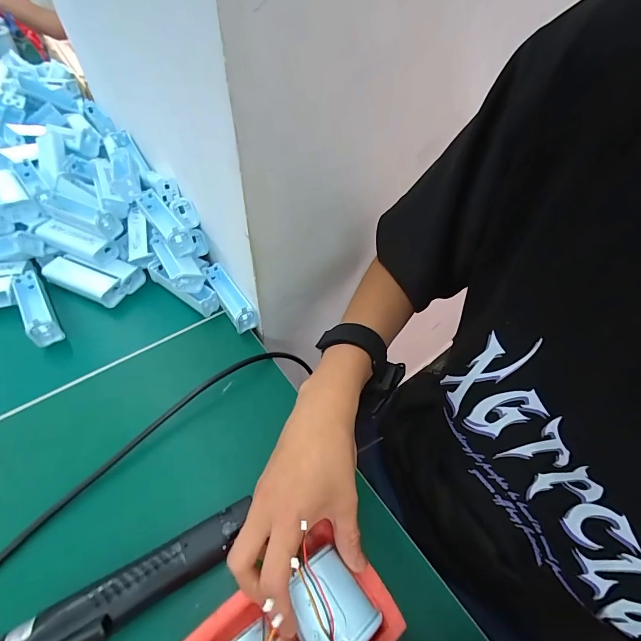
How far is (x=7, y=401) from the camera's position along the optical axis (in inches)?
18.62

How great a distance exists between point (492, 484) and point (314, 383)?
0.19m

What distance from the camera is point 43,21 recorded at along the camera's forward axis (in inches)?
45.15

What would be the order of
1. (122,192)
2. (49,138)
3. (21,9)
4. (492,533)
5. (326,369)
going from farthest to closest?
(21,9), (49,138), (122,192), (492,533), (326,369)

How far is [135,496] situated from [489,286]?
37.4 centimetres

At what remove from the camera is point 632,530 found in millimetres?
224

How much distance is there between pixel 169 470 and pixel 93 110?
2.398 ft

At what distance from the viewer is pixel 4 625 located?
26.7 cm

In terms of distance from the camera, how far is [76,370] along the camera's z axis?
514 millimetres

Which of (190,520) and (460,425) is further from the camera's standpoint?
(190,520)

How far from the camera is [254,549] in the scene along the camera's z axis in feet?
0.76

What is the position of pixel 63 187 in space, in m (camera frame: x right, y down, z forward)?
(-0.354, -0.183, 0.483)

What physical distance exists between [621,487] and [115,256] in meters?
0.56

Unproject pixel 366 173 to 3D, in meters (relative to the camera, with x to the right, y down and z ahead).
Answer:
(0.048, -0.153, 0.364)

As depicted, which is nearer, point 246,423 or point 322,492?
point 322,492

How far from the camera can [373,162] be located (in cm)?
35.8

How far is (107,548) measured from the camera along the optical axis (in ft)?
1.04

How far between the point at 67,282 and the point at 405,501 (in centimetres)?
50.6

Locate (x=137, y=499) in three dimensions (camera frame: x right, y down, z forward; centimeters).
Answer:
(-17.9, 17.5, 34.2)

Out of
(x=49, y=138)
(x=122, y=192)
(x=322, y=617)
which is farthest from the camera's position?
(x=49, y=138)

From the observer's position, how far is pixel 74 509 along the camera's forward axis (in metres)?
0.32

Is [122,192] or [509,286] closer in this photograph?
[509,286]

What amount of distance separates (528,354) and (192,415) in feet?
1.06
